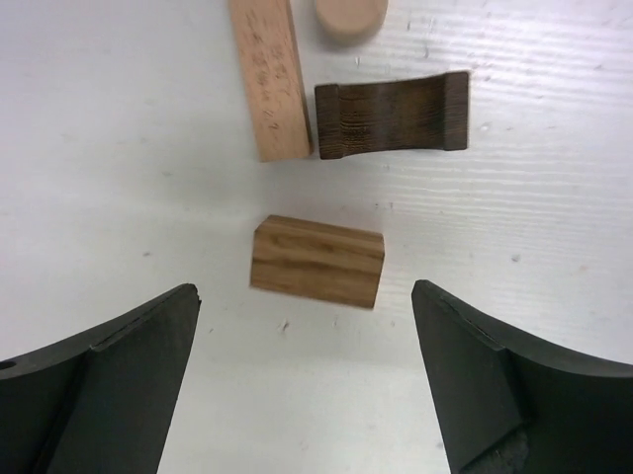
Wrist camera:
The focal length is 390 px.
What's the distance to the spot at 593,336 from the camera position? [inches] Estimated at 7.9 in.
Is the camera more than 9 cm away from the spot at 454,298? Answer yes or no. Yes.
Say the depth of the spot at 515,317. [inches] Close to 8.0 in.
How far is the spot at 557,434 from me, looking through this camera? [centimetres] 6.1 cm from the camera.
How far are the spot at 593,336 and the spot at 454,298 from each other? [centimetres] ~13.4 cm
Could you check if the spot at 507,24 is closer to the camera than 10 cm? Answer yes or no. No.
